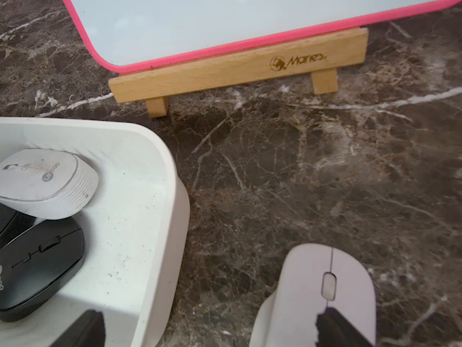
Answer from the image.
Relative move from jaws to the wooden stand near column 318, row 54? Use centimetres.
Right: 7.4 centimetres; up: 7.9 centimetres; forward: 13.0 centimetres.
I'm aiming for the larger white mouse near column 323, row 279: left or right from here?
Right.
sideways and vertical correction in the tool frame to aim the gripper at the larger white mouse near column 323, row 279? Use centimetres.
Right: 7.2 centimetres; down: 3.7 centimetres.
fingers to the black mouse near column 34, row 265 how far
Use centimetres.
18.5 centimetres.
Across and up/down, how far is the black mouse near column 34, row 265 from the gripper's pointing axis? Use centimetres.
Left: 14.2 centimetres; down: 6.8 centimetres.
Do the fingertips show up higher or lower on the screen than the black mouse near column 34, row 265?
Lower.
